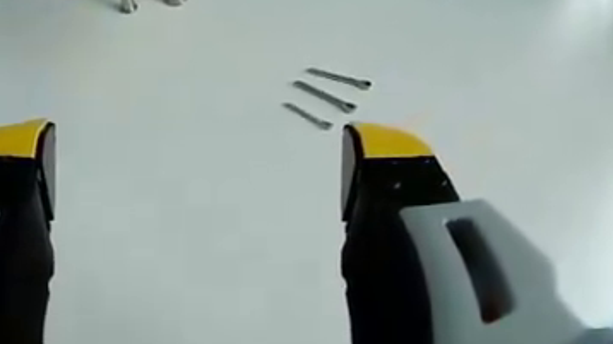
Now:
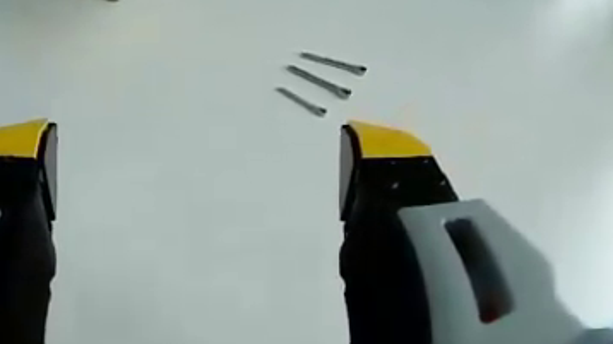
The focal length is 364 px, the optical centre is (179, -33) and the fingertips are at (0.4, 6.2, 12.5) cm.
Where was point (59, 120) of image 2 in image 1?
[58, 122]
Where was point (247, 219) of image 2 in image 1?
[251, 227]
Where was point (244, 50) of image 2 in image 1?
[251, 65]
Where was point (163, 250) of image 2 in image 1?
[166, 256]
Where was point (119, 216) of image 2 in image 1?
[122, 223]
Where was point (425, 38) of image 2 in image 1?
[430, 50]
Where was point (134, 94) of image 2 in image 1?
[143, 107]
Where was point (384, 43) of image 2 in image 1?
[389, 56]
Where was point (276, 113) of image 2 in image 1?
[281, 127]
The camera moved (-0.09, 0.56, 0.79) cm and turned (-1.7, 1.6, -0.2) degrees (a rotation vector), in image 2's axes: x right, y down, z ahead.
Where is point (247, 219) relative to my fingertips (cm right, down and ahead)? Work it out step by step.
Match in image 1: (251, 227)
Lens distortion: too large to triangulate
Depth by eye ≈ 16.0 cm
Right of the camera ≈ 3.7 cm
Down from the camera ≈ 13.7 cm
From the fingertips = (right, down, depth) − fingertips = (3.7, 13.7, 16.0) − (0.4, 6.2, 12.5) = (3.3, 7.5, 3.5) cm
If I closed now, would that point be between the fingertips? no
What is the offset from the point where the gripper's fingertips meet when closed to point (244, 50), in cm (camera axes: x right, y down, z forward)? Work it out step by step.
Match in image 1: (251, 65)
Lens distortion: small
Without the rotation = (251, 65) rotated by (1.7, -1.6, 0.2) degrees = (240, 53)
Disparity in x = 240 − 244 = -4 px, too small to triangulate
Depth by eye ≈ 28.1 cm
Right of the camera ≈ 5.1 cm
Down from the camera ≈ 6.6 cm
From the fingertips = (right, down, depth) − fingertips = (5.1, 6.6, 28.1) − (0.4, 6.2, 12.5) = (4.7, 0.4, 15.6) cm
If I closed now, would that point be between the fingertips? no
